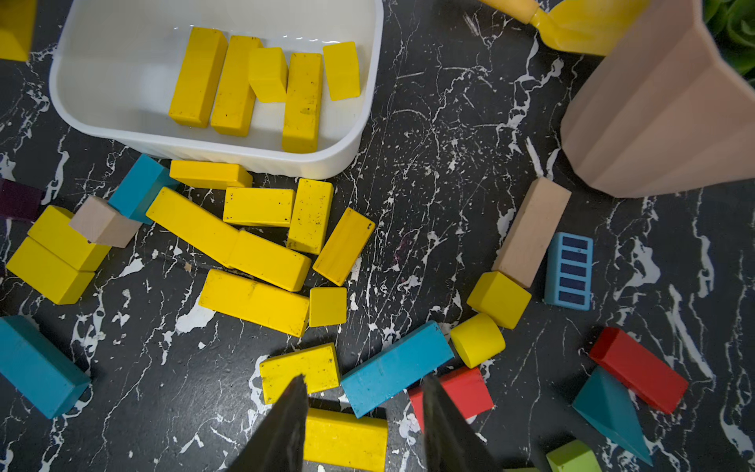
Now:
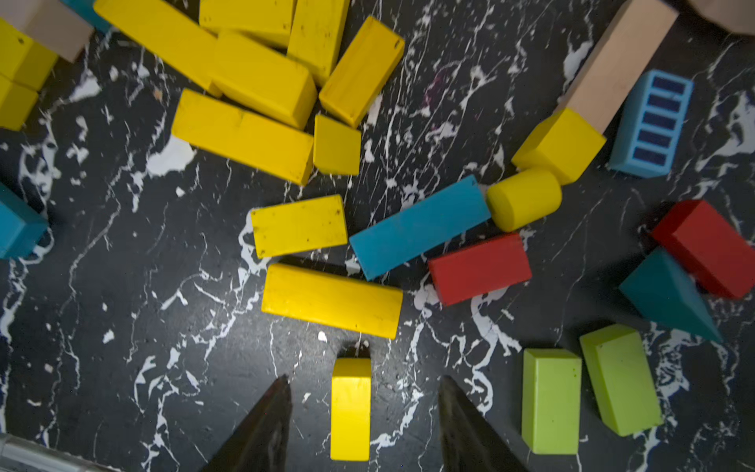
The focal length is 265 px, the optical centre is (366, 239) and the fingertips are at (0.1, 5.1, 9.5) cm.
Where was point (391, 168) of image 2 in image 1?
[372, 314]
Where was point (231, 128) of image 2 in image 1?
[245, 297]
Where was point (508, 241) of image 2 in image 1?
[471, 375]
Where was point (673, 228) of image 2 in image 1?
[602, 354]
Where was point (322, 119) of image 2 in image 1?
[315, 288]
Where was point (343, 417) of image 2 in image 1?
out of view
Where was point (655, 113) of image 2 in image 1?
[569, 264]
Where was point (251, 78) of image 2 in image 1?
[262, 265]
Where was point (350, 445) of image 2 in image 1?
out of view
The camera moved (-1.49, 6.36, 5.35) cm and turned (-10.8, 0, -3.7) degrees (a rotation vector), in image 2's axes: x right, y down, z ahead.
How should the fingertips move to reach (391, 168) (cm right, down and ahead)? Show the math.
Match in image 1: (372, 314)
Lens distortion: small, but non-square pixels can throw off triangulation
Estimated depth ≈ 18.6 cm
Right of the camera ≈ 1.8 cm
Down from the camera ≈ -4.6 cm
From the fingertips = (right, down, depth) - fingertips = (1.8, -4.6, 18.6) - (0.1, 5.1, 9.5) = (1.7, -9.7, 9.1) cm
Would the fingertips close on that exact spot? no
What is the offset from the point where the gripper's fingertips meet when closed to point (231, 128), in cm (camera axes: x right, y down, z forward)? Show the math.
Match in image 1: (245, 297)
Lens distortion: small, but non-square pixels can throw off triangulation
Estimated depth ≈ 17.1 cm
Right of the camera ≈ -8.7 cm
Down from the camera ≈ -6.7 cm
From the fingertips = (right, down, depth) - fingertips = (-8.7, -6.7, 17.1) - (0.1, 5.1, 9.5) = (-8.8, -11.8, 7.6) cm
Would the fingertips close on that exact spot? no
